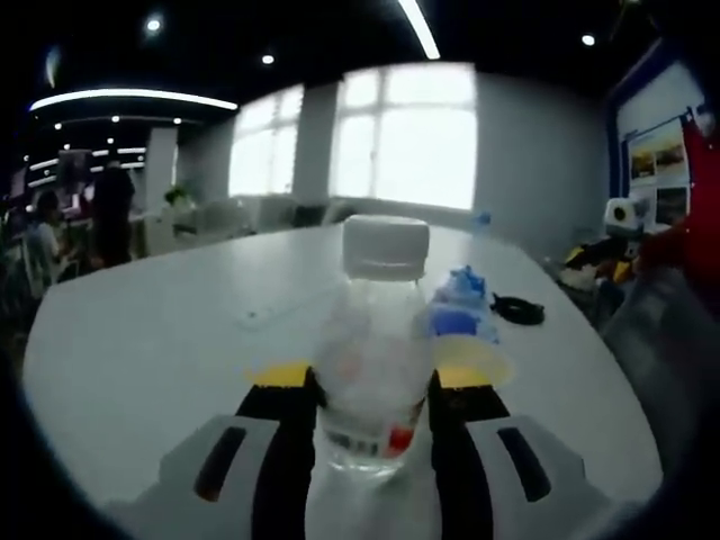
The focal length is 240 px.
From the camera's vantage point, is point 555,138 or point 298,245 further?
point 555,138

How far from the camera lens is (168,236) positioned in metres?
1.930

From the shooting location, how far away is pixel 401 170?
8.146ft

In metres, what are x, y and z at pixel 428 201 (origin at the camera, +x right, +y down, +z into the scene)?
(0.627, -0.655, 2.436)

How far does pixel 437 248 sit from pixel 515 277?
405 millimetres

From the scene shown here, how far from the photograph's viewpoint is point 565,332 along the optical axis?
32.0cm

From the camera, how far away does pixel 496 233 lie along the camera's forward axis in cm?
217.4

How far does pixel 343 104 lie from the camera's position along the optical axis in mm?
2573

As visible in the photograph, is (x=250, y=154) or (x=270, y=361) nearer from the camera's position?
(x=270, y=361)

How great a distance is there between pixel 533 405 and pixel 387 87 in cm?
309.3

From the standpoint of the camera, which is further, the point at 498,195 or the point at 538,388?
the point at 498,195

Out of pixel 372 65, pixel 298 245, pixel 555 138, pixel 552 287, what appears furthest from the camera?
pixel 372 65

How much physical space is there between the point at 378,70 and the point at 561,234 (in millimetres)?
2841

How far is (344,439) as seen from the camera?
9.3 centimetres

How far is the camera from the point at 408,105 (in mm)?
2248

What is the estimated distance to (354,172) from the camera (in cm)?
273.2

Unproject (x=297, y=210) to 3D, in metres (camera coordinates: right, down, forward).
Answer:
(-0.819, -0.598, 2.596)

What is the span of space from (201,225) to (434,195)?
2.372 meters

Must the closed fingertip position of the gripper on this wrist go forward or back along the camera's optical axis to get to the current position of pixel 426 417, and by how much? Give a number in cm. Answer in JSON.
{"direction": "forward", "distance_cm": 5.7}

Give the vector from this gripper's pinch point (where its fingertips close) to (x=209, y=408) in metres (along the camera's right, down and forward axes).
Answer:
(-0.147, 0.086, 0.030)

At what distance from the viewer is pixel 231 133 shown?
3.557 metres

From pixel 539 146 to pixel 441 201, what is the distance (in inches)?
50.05

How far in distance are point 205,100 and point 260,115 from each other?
1067mm

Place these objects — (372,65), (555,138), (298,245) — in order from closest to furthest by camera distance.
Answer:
1. (298,245)
2. (555,138)
3. (372,65)

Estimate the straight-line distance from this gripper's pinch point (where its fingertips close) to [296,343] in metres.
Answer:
0.194

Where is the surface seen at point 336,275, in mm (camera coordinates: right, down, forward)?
(-77, 28, 567)

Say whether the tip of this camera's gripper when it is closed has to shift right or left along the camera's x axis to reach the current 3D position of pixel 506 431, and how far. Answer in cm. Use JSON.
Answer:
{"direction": "right", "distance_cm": 4.4}
